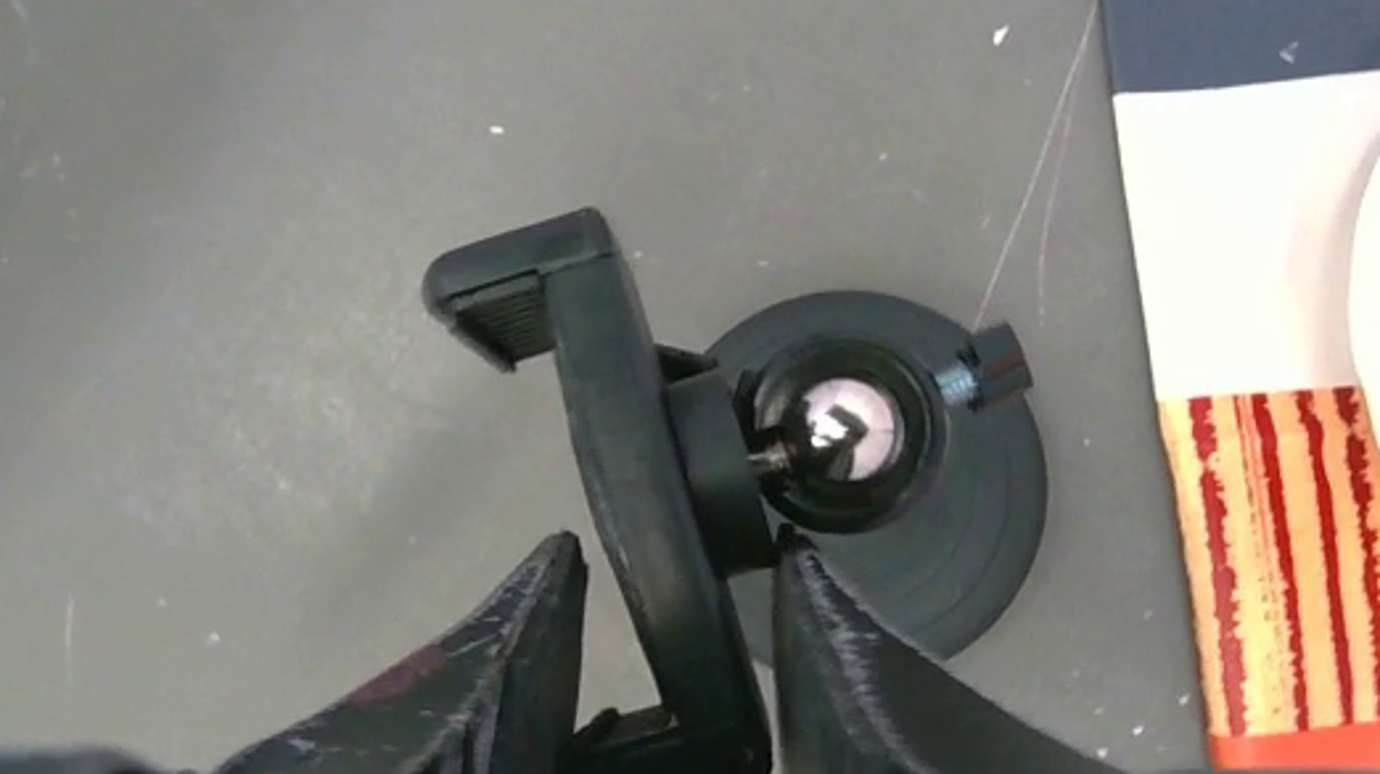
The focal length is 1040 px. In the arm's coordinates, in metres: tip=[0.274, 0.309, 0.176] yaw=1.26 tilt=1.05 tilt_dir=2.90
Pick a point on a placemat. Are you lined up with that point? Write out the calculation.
Placemat: pixel (1267, 59)
Going straight down, the gripper lands at: (679, 558)
Offset right in the image ≈ 0.155 m
Offset up in the image ≈ 0.152 m
Image right, in the arm's axes = (cos(yaw), sin(yaw)) = (cos(1.26), sin(1.26)) = (0.306, 0.952)
Image up, in the arm's axes = (-sin(yaw), cos(yaw)) = (-0.952, 0.306)
Move = offset right * image right + offset up * image up = 0.155 * (0.306, 0.952) + 0.152 * (-0.952, 0.306) = (-0.097, 0.194) m
Target = tip + move = (0.274, 0.309) + (-0.097, 0.194) = (0.177, 0.503) m
Length of the move = sqrt((-0.097)^2 + 0.194^2) = 0.217 m
Lined up (within 0.02 m)? 0.217 >= 0.02, so no
